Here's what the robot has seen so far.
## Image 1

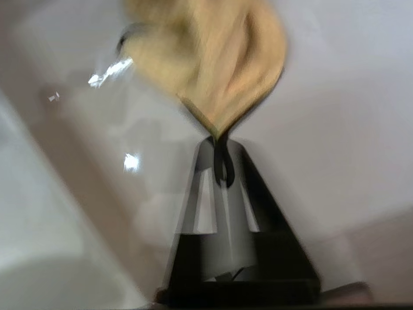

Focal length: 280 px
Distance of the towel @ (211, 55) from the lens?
19.9 centimeters

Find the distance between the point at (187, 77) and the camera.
21.2 centimeters

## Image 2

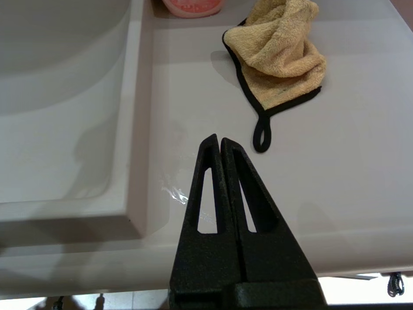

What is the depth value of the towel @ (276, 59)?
29.9 centimeters

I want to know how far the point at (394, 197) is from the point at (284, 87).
15.6 centimeters

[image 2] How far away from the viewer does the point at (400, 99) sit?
32.7 centimeters

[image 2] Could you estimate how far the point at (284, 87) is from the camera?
31.9 centimeters

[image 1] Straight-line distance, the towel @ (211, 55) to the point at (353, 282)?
30.0 centimeters

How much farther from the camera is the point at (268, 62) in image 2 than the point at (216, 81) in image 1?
9.1 centimeters

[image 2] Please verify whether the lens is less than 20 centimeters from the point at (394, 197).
no

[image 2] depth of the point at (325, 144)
29.9 centimeters

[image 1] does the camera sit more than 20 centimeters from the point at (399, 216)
yes

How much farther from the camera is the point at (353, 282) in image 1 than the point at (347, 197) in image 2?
5.2 centimeters

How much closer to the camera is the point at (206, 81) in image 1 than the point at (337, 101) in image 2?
11.9 centimeters

